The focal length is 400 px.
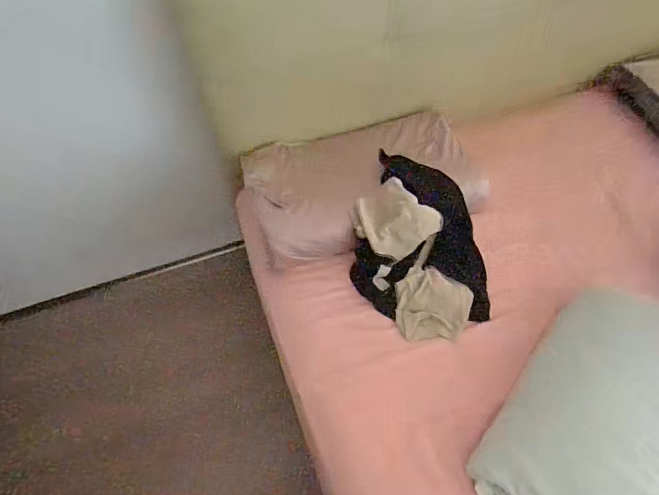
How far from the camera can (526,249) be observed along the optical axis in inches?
41.71

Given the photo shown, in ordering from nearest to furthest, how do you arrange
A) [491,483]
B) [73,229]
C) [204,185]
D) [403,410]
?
1. [491,483]
2. [403,410]
3. [73,229]
4. [204,185]

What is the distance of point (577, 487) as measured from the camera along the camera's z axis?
26.45 inches

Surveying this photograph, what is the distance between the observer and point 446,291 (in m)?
0.909

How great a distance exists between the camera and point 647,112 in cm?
116.0

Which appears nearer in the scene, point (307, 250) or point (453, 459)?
point (453, 459)

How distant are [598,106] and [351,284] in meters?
1.010

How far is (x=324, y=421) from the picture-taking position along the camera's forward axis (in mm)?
876

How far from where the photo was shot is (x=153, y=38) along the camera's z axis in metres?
1.031

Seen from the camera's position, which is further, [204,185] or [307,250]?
[204,185]

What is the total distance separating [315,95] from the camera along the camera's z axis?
4.219ft

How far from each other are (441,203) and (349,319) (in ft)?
1.168

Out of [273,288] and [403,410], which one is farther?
[273,288]

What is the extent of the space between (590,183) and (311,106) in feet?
2.898

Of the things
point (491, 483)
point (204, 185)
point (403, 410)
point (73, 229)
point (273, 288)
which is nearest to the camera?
point (491, 483)

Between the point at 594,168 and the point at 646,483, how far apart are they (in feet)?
2.902

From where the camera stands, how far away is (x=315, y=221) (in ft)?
3.125

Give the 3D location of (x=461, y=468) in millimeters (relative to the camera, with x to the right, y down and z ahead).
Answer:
(249, 416, 761)

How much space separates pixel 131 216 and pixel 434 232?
820mm

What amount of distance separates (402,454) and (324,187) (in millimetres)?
614

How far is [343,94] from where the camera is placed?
1.326 meters

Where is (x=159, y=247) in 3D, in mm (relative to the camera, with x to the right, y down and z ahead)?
(-501, 1, 1191)

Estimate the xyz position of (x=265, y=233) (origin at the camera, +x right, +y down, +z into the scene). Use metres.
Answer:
(-0.149, -0.033, 0.941)
